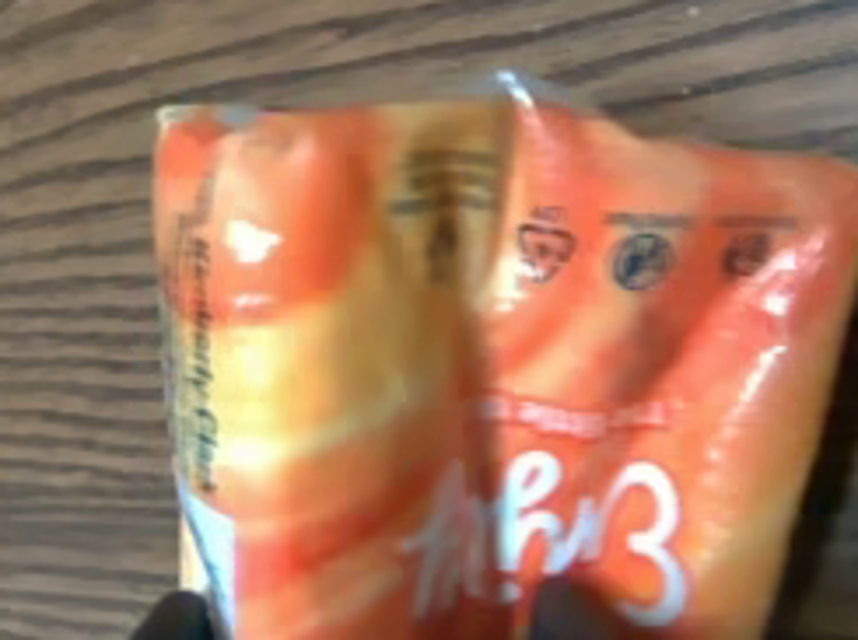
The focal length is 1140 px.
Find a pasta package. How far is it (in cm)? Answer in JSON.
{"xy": [506, 302], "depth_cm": 8.4}
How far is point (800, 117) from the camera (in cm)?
10.0
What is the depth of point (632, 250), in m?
0.085
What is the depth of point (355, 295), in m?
0.077
